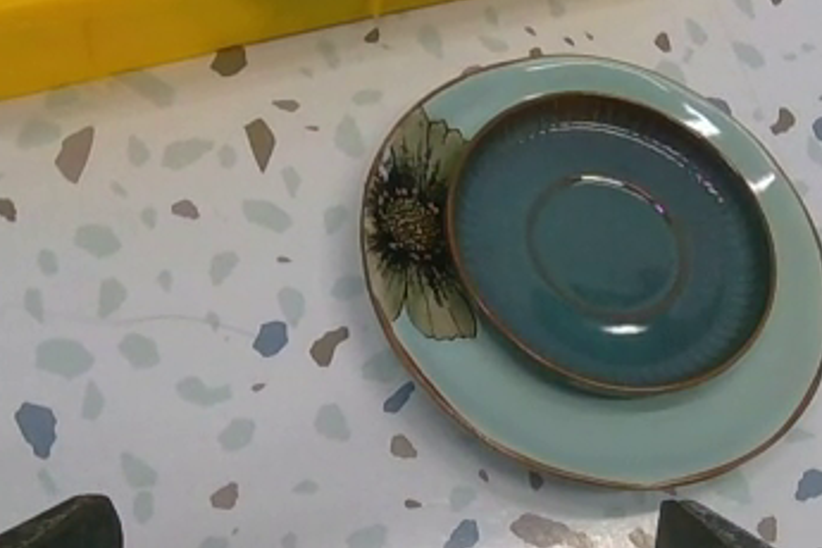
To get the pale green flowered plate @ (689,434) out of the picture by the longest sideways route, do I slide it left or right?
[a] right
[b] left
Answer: b
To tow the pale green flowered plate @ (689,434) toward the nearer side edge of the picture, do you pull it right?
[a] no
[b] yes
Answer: b
